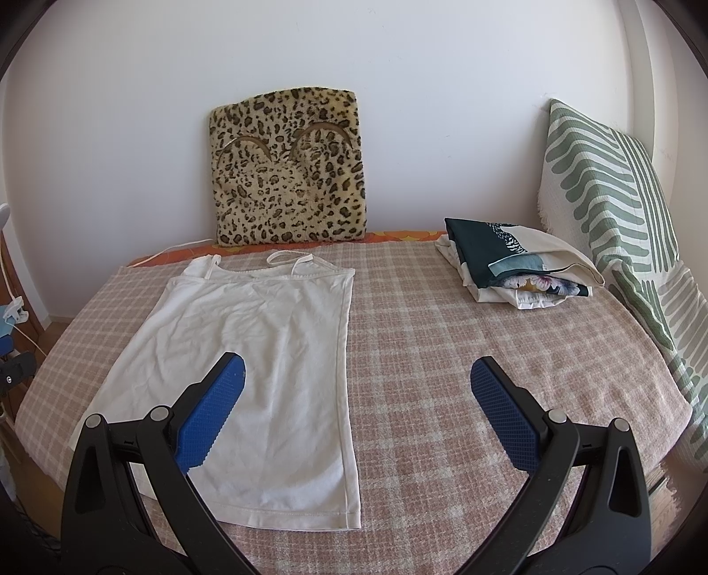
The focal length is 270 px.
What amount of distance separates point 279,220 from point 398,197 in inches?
11.86

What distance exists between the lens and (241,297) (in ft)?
1.38

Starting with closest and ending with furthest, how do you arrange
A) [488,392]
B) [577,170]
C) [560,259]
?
[488,392] → [560,259] → [577,170]

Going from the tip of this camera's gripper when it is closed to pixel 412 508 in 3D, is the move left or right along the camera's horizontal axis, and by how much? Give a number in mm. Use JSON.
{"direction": "right", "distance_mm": 45}

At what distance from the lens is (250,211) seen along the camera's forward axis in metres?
0.59

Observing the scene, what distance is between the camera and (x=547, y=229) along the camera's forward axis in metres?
0.60

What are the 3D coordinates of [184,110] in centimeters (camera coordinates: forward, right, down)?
(50.6, -44.9, -44.1)

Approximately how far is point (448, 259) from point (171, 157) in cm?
74.0

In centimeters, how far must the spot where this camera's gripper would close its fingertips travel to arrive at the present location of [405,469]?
15.2

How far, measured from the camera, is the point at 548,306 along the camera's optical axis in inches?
14.53

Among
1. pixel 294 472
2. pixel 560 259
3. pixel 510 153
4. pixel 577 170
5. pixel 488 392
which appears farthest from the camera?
pixel 510 153

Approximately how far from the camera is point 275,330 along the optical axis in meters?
0.35

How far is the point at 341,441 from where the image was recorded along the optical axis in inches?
8.68

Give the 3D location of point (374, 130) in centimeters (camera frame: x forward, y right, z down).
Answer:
(58.3, 4.3, -35.5)

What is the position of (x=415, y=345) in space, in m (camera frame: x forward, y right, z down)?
(0.326, 0.074, 0.082)

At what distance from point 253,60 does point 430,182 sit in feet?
1.81

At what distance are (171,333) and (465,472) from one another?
42.1 centimetres

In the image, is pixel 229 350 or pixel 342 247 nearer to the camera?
pixel 229 350

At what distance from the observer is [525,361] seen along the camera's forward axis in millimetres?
285

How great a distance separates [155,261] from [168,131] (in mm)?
358

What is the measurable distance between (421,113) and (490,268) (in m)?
0.44

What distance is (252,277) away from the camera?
0.48 metres

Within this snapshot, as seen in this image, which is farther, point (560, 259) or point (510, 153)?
point (510, 153)

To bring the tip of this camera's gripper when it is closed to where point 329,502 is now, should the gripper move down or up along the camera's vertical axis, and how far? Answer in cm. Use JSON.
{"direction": "down", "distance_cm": 14.8}

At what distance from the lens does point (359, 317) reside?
37.6 centimetres

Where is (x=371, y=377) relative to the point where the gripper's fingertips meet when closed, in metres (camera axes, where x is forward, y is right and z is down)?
(0.160, 0.015, 0.073)

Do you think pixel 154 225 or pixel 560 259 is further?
pixel 154 225
